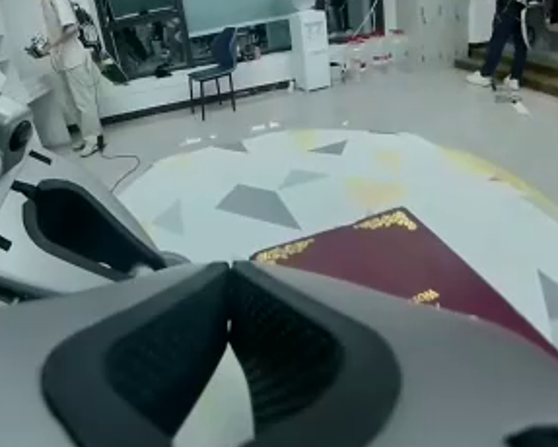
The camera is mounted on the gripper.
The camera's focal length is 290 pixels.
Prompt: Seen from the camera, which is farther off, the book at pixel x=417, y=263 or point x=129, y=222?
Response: The book at pixel x=417, y=263.

